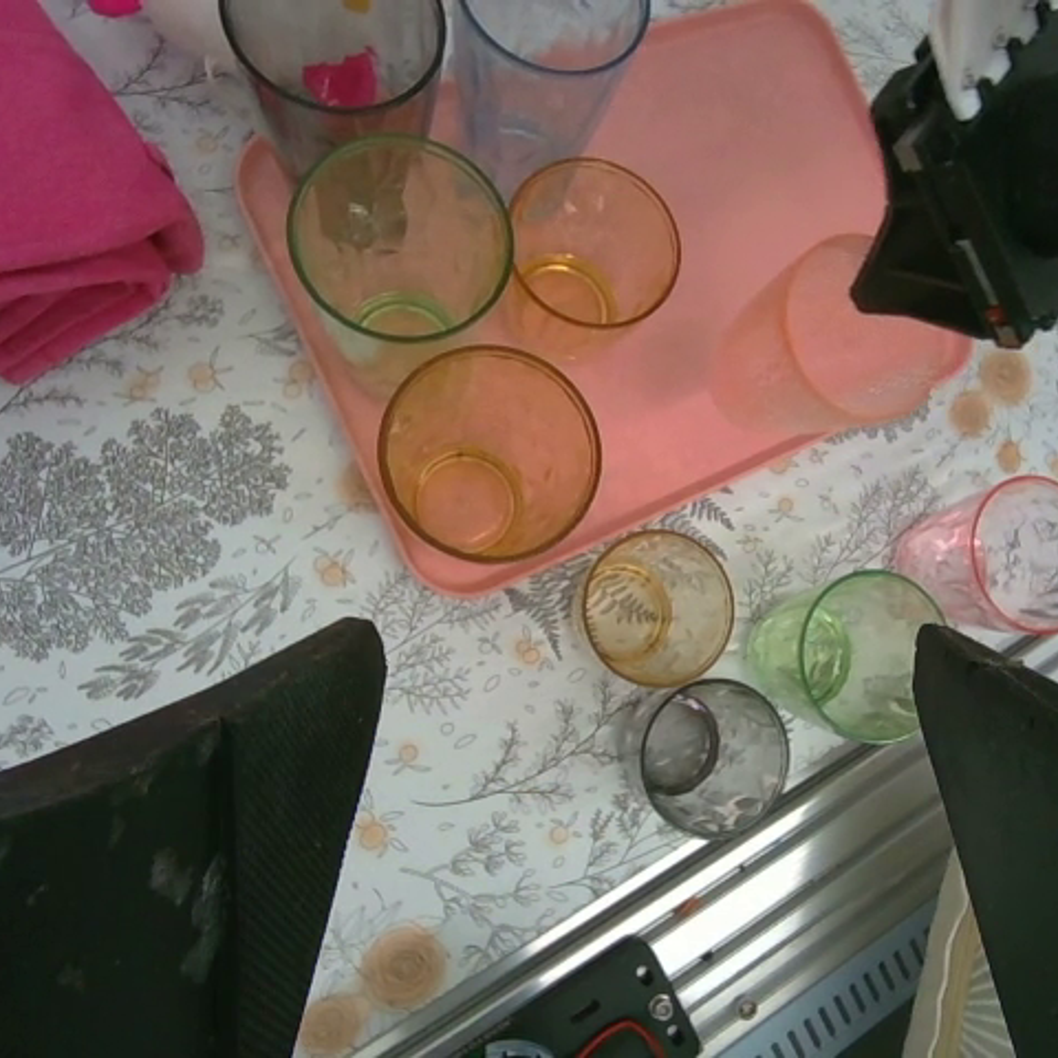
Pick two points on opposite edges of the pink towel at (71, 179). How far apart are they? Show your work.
Real size ≈ 13.7 cm
Endpoints: (71, 49), (71, 353)
Apparent size = 353 - 49 = 304 px
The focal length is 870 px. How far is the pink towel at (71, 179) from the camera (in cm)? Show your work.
Distance from the camera = focal length × real size / apparent size = 870 × 13.7 / 304 = 39.2 cm
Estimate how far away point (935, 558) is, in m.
0.483
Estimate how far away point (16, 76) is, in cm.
36.8
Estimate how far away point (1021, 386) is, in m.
0.568
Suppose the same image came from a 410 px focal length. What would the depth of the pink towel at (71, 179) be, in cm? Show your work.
Distance from the camera = focal length × real size / apparent size = 410 × 13.7 / 304 = 18.5 cm
